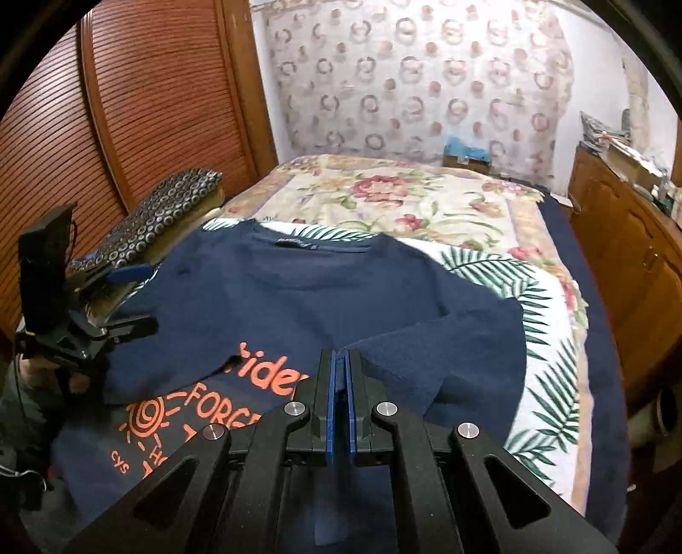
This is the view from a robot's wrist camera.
Operator: Distance from the spot at pixel column 411, row 155 to the leaf-print cloth near column 550, row 323? Tell me briefly.
Robot: approx 187.2 centimetres
Operator: I want to know how far the leaf-print cloth near column 550, row 323 is from the camera. Tell me briefly.
Robot: Depth: 18.4 centimetres.
Operator: Depth reading at the spot at pixel column 251, row 291? Answer in a sentence.
Robot: It's 24.7 centimetres away.
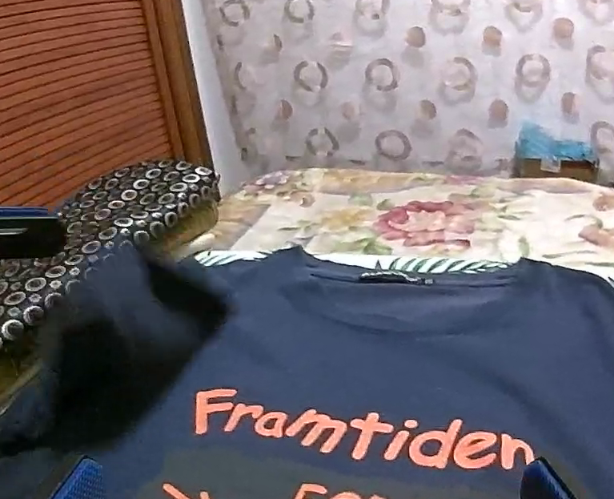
Operator: Distance from the navy T-shirt near column 477, row 349 to the bed near column 444, row 219? Tell me briefly.
Robot: approx 88.7 centimetres
Operator: I want to know how far the navy T-shirt near column 477, row 349 is from the camera. Tell me briefly.
Robot: Depth: 29.1 centimetres.
Operator: Depth reading at the patterned cushion near column 61, row 269? Answer in a sentence.
Robot: It's 41.0 centimetres away.
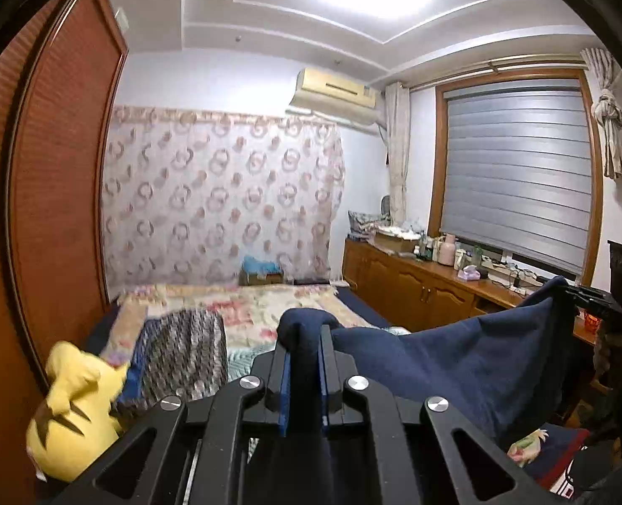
Operator: Distance from the cluttered wooden sideboard near column 420, row 281 to the spot at pixel column 446, row 203? Tell me briefly.
Robot: approx 82.1 centimetres
Operator: I want to know how far the cluttered wooden sideboard near column 420, row 281 is from the camera. Tell me briefly.
Robot: Depth: 171.7 centimetres.
Operator: Depth reading at the spot at pixel column 273, row 68? Answer in a sentence.
Robot: It's 192.4 centimetres away.
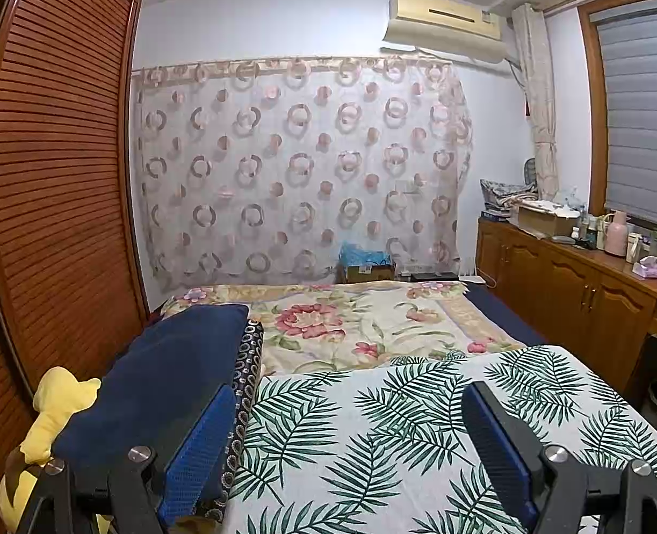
Operator: Distance from the floral blanket near column 356, row 326 to the wooden cabinet near column 571, row 283? Tell me briefly.
Robot: approx 114.6 centimetres
Operator: I want to know how far the palm-leaf cloth near column 399, row 455 is from the camera. Tell me briefly.
Robot: Depth: 29.1 centimetres.
Operator: Depth reading at the floral blanket near column 356, row 326? Answer in a sentence.
Robot: It's 110.7 centimetres away.
